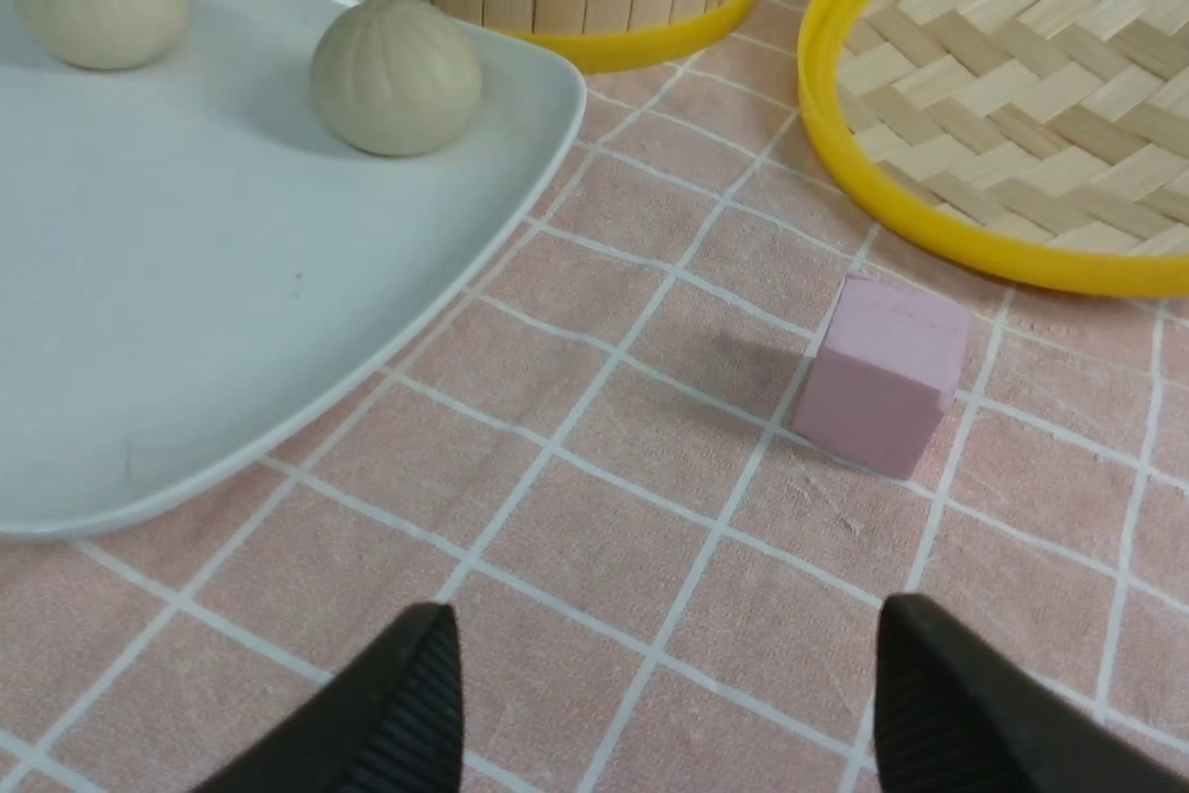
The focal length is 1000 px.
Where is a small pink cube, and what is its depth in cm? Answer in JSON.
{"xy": [885, 372], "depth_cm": 24.7}
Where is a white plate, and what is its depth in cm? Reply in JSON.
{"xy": [176, 265], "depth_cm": 27.9}
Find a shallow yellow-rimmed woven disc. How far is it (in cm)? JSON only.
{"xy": [1067, 136], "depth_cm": 37.0}
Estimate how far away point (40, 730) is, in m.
0.195
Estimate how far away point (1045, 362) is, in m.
0.306
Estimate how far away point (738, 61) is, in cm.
40.9
